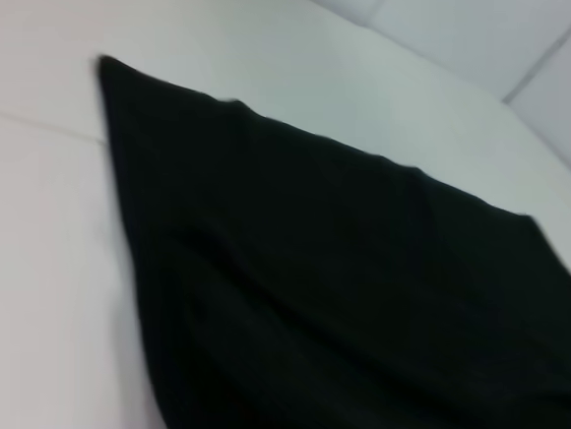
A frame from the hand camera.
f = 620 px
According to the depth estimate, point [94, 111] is three hundred ninety millimetres from the camera.
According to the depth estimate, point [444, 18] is one thousand ninety millimetres from the camera.
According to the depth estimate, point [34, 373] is two hundred forty millimetres from the camera.
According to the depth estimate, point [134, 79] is four hundred forty-four millimetres from the camera.
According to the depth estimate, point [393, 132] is seven hundred ten millimetres from the camera.
